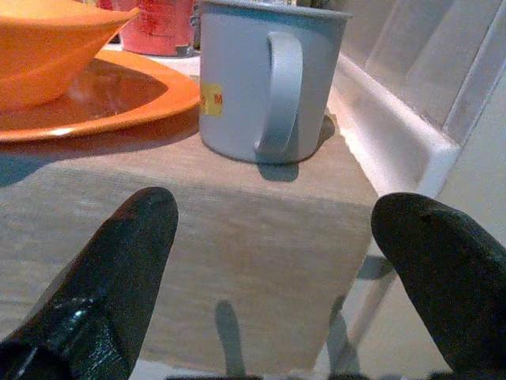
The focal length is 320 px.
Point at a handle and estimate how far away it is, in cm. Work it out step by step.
Location: (285, 47)
Opposite edges: (274, 153), (288, 33)
Size in the image = sqrt((288 - 274)^2 + (153 - 33)^2) = 121 px
True size ≈ 5.3 cm
Depth = focal length * true size / size in the image = 320 * 5.3 / 121 = 14.0 cm
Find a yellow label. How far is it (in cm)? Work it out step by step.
Location: (211, 93)
Opposite edges: (211, 83), (211, 115)
Size in the image = 115 - 83 = 32 px
True size ≈ 1.7 cm
Depth = focal length * true size / size in the image = 320 * 1.7 / 32 = 17.0 cm
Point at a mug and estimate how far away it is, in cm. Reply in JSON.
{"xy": [254, 89], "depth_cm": 15.6}
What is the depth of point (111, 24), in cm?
18.8
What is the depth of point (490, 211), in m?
0.16
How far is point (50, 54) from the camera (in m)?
0.17
